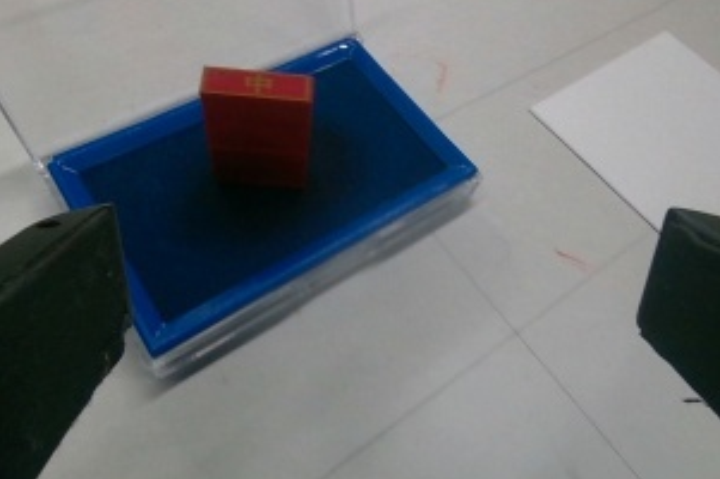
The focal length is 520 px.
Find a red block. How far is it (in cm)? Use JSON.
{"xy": [257, 125], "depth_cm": 16.3}
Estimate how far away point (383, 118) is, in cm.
20.4
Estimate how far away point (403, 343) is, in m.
0.178
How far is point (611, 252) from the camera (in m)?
0.204
